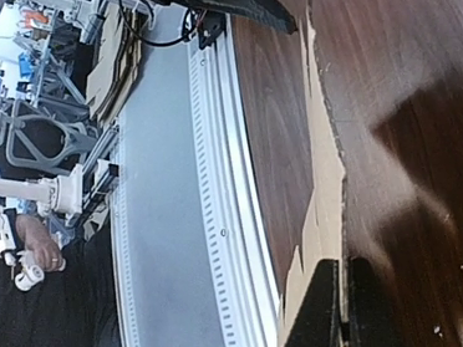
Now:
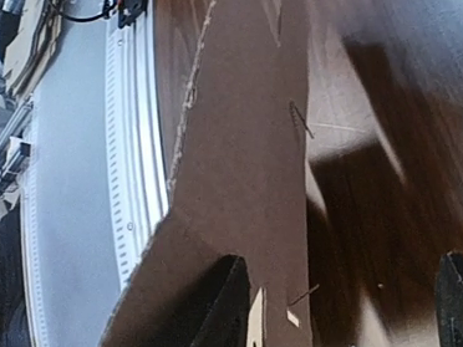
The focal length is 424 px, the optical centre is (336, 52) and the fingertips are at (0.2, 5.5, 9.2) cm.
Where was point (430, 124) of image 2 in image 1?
out of view
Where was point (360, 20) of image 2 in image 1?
[429, 22]
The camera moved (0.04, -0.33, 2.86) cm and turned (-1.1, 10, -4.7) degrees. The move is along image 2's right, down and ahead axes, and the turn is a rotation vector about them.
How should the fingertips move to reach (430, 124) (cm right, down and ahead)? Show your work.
Match in image 1: out of view, so can't triangulate
Estimated depth ~ 28.6 cm
Right of the camera ~ 6.5 cm
Down from the camera ~ 5.0 cm
From the fingertips = (right, down, depth) - fingertips = (6.5, 5.0, 28.6) - (0.2, 5.5, 9.2) = (6.3, -0.5, 19.4) cm
Between the fingers? no
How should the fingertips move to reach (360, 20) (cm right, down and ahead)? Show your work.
Match in image 1: (429, 22)
Lens distortion: small
Without the rotation = (429, 22) rotated by (1.1, -10, 4.7) degrees = (356, 19)
Shift in x = 356 - 360 = -4 px, too small to triangulate
Estimated depth ~ 34.8 cm
Right of the camera = (x - centre x) * depth / focal length = (360 - 336) * 34.8 / 424 = 2.0 cm
Down from the camera = (y - centre y) * depth / focal length = (20 - 52) * 34.8 / 424 = -2.6 cm
From the fingertips = (right, down, depth) - fingertips = (2.0, -2.6, 34.8) - (0.2, 5.5, 9.2) = (1.8, -8.1, 25.6) cm
Between the fingers? no
